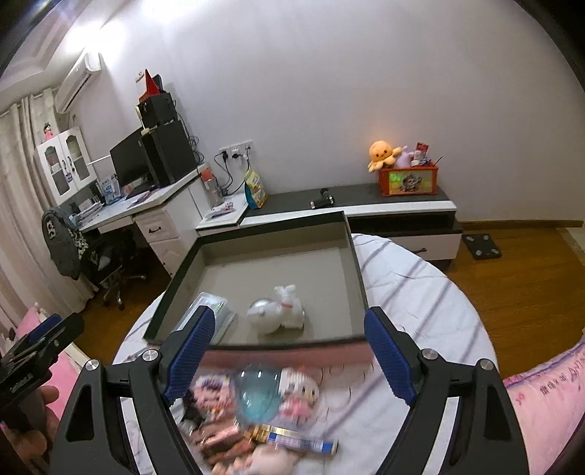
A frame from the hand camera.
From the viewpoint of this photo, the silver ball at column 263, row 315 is 0.242 metres away.
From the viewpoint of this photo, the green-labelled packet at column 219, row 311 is 0.285 metres away.
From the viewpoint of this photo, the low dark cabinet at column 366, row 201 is 1.110 metres away.
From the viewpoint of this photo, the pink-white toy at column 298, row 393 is 0.177 metres away.
